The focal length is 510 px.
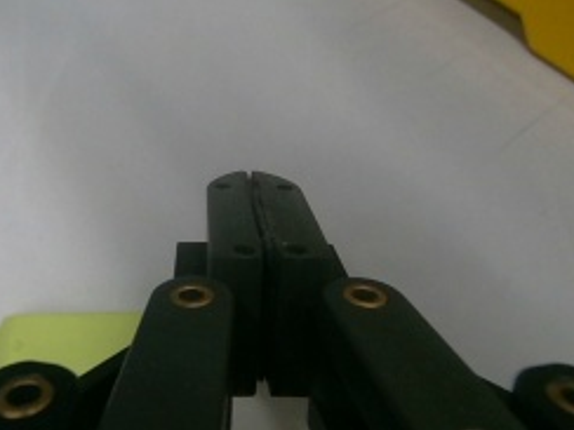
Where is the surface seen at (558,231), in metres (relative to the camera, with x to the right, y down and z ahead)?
(0.068, 0.004, 0.141)

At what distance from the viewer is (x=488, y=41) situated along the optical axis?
0.18 meters

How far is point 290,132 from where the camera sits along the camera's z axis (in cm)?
14.4

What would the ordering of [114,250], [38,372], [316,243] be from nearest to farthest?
[38,372]
[316,243]
[114,250]

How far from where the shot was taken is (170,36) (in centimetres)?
15.5

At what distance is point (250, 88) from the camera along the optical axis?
0.15 meters

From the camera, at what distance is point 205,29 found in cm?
15.9

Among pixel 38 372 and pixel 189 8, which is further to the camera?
pixel 189 8

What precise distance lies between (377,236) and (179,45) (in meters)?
0.08

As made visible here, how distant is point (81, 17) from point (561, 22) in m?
0.15

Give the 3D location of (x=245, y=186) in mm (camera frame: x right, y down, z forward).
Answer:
(-8, -5, 99)

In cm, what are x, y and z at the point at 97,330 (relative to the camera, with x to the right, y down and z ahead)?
(-3.5, 2.1, 9.0)

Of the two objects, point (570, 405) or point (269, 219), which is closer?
point (570, 405)

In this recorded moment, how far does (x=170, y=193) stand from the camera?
12.7 centimetres

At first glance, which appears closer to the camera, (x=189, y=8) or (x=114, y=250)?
(x=114, y=250)

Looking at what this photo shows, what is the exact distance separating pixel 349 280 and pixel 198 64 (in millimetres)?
99

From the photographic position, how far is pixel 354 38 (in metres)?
0.17

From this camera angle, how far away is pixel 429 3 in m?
0.18

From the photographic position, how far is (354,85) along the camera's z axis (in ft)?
0.51

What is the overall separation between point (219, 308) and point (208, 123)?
8.2 centimetres

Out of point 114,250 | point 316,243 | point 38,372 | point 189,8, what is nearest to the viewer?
point 38,372

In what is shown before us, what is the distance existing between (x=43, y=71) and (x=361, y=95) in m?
0.09

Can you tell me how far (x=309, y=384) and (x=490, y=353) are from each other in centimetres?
5.8
